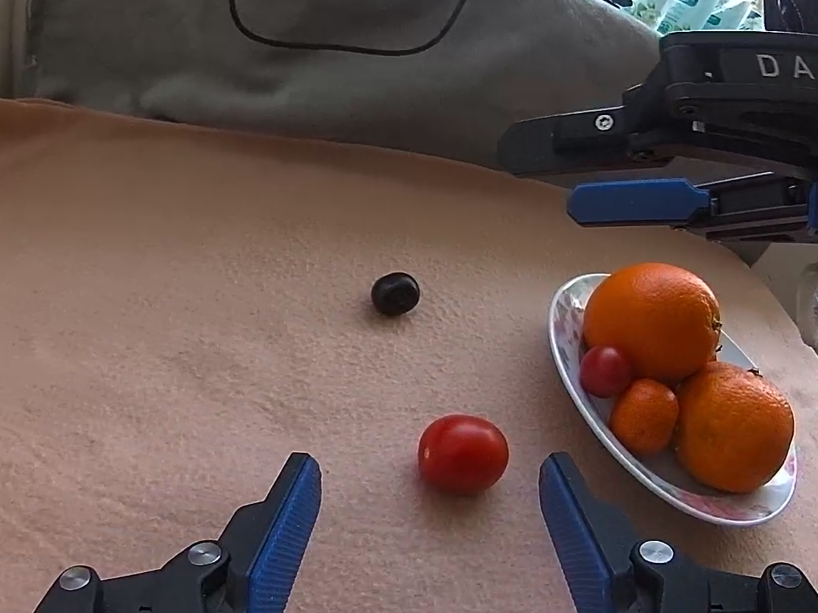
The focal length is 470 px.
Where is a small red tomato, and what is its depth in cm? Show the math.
Location: (462, 451)
Edge pixels: (418, 454), (508, 454)
Apparent size = 508 - 418 = 90 px
Real size ≈ 3.3 cm
Depth = focal length · real size / apparent size = 470 · 3.3 / 90 = 17.2 cm
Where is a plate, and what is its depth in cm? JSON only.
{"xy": [703, 509], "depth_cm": 16.9}
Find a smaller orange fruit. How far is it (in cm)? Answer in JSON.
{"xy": [644, 413], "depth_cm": 19.5}
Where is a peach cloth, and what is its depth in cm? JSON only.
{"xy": [91, 359], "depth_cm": 15.7}
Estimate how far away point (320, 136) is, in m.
0.314
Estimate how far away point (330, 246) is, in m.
0.259
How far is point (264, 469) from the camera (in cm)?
15.6
